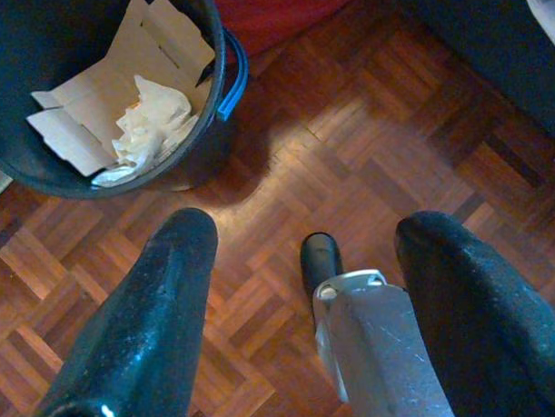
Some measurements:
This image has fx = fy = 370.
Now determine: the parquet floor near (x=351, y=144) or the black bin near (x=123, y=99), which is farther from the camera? parquet floor
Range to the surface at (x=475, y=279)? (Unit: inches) 2.6
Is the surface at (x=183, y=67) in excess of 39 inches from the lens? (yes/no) no
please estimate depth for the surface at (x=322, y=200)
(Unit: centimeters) 63.5
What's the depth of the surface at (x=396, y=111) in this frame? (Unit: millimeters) 634
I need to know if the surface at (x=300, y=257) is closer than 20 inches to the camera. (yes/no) no
